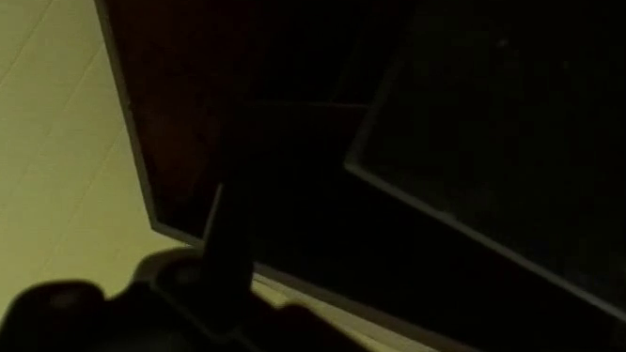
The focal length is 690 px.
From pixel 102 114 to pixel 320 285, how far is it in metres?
0.674

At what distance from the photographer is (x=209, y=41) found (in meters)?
0.543

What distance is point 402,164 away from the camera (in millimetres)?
180

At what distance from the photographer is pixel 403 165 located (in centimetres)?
18.1

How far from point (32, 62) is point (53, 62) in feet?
0.086

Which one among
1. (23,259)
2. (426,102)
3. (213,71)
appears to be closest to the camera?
(426,102)

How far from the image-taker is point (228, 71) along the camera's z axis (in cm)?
55.6

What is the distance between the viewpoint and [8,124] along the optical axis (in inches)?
34.92

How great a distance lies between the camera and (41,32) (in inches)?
35.42

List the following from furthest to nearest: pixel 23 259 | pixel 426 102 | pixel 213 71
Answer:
pixel 23 259 > pixel 213 71 > pixel 426 102

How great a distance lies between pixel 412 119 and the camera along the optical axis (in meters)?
0.182

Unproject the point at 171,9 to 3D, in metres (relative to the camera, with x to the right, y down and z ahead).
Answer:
(-0.109, -0.129, 0.524)

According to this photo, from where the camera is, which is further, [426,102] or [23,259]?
[23,259]

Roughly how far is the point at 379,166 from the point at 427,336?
0.149 meters

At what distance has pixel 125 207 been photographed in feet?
3.248

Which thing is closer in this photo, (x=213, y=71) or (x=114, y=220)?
(x=213, y=71)

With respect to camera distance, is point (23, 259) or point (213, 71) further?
point (23, 259)

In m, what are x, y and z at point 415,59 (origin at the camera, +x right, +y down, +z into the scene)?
(0.028, -0.031, 0.183)

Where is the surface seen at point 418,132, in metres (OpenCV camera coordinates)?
(0.028, -0.012, 0.183)

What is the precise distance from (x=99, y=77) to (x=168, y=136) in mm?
463

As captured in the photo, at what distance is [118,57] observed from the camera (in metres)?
0.507

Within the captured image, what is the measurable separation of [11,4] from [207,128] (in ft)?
1.572

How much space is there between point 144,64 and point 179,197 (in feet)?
0.357
